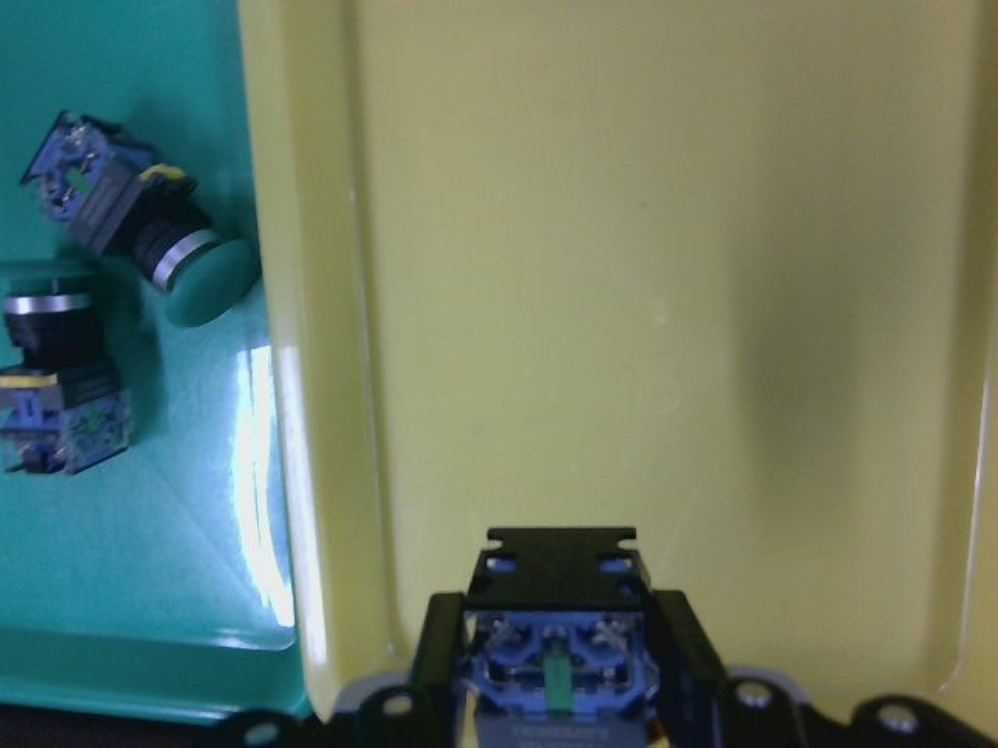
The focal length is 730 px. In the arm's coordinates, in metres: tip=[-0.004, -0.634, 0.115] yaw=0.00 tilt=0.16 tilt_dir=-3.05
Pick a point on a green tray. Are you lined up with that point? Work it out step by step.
Green tray: at (147, 599)
Spot straight below the gripper: (555, 635)
Offset right in the image: about -0.186 m
Offset up in the image: about -0.053 m (measured parallel to the ground, though from here the point appears above the landing spot)
Image right, in the arm's axes = (cos(yaw), sin(yaw)) = (cos(0.00), sin(0.00)) = (1.000, 0.000)
Image up, in the arm's axes = (-sin(yaw), cos(yaw)) = (0.000, 1.000)
Move = offset right * image right + offset up * image up = -0.186 * (1.000, 0.000) + (-0.053) * (0.000, 1.000) = (-0.186, -0.053) m
New position = tip + move = (-0.004, -0.634) + (-0.186, -0.053) = (-0.190, -0.687) m
Length of the move = sqrt((-0.186)^2 + (-0.053)^2) = 0.193 m
Lined up (within 0.02 m)? 0.193 >= 0.02, so no
